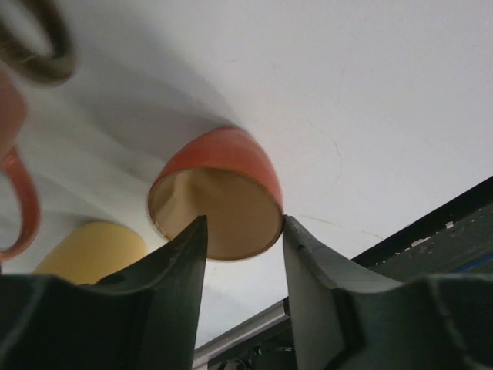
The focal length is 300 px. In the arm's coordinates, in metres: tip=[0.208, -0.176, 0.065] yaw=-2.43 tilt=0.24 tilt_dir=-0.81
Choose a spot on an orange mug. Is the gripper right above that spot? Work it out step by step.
Orange mug: pixel (219, 177)
Going straight down, the gripper lands at: (246, 191)
Gap right in the image ≈ -0.016 m
Gap up in the image ≈ -0.002 m
Image right, in the arm's axes = (cos(yaw), sin(yaw)) = (cos(-2.43), sin(-2.43)) = (-0.757, -0.653)
Image up, in the arm's axes = (-sin(yaw), cos(yaw)) = (0.653, -0.757)
Move = gap right · image right + gap up · image up = -0.016 · (-0.757, -0.653) + (-0.002) · (0.653, -0.757) = (0.011, 0.012) m
New position = tip + move = (0.208, -0.176) + (0.011, 0.012) = (0.219, -0.164) m
Length of the move = √(0.011² + 0.012²) = 0.016 m
Lined up (within 0.02 m)? 0.016 < 0.02, so yes
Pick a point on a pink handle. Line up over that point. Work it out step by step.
Pink handle: pixel (12, 165)
Going straight down, the gripper lands at: (246, 191)
Gap right in the image ≈ -0.120 m
Gap up in the image ≈ 0.022 m
Image right, in the arm's axes = (cos(yaw), sin(yaw)) = (cos(-2.43), sin(-2.43)) = (-0.757, -0.653)
Image up, in the arm's axes = (-sin(yaw), cos(yaw)) = (0.653, -0.757)
Move = gap right · image right + gap up · image up = -0.120 · (-0.757, -0.653) + 0.022 · (0.653, -0.757) = (0.105, 0.062) m
New position = tip + move = (0.208, -0.176) + (0.105, 0.062) = (0.313, -0.114) m
Length of the move = √(0.105² + 0.062²) = 0.122 m
Already lined up (within 0.02 m)? 0.122 ≥ 0.02, so no
